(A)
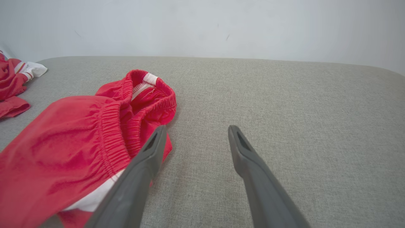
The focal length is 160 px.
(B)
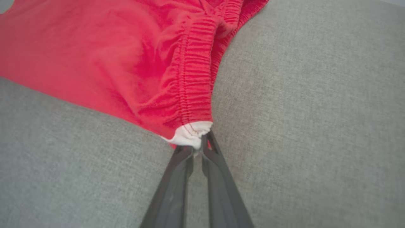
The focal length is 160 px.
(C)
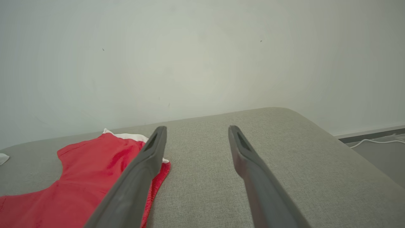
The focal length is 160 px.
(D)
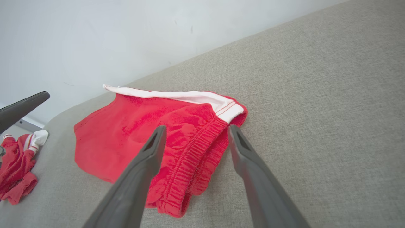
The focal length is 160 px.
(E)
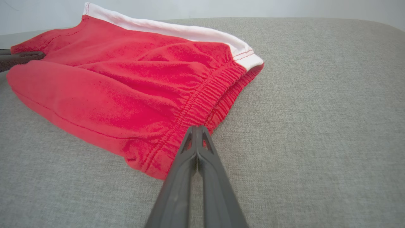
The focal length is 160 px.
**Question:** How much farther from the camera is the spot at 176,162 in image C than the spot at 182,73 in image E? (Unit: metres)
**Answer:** 0.168 m

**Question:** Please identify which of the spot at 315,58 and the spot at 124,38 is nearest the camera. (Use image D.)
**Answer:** The spot at 315,58

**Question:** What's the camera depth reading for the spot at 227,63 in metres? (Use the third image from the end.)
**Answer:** About 0.567 m

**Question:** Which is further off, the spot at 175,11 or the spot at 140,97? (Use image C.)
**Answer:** The spot at 140,97

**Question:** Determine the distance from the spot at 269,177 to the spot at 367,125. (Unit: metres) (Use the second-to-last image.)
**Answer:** About 0.133 m

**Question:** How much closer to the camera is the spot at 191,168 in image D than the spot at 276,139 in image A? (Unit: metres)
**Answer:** 0.053 m

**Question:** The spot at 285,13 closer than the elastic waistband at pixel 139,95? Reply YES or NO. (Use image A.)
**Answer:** NO

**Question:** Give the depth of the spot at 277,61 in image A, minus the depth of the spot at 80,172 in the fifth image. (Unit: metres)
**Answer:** 0.235 m

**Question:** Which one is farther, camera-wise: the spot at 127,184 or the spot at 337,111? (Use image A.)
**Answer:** The spot at 337,111

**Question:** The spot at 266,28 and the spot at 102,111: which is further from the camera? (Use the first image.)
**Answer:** The spot at 266,28

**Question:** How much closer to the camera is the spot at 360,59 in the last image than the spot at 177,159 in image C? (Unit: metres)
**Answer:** 0.133 m

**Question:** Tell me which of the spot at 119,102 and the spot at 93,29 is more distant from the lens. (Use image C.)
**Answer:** The spot at 119,102

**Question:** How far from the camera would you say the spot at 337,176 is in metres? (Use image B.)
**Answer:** About 0.100 m

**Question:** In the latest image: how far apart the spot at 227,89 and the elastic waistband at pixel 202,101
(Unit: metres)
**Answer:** About 0.029 m

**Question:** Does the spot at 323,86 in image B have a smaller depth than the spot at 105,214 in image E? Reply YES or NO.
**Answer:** NO

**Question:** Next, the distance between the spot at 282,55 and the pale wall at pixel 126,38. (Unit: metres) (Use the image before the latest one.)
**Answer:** About 0.424 m

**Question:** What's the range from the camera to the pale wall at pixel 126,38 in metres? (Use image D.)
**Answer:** About 0.446 m

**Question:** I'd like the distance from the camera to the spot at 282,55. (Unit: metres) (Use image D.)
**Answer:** About 0.216 m

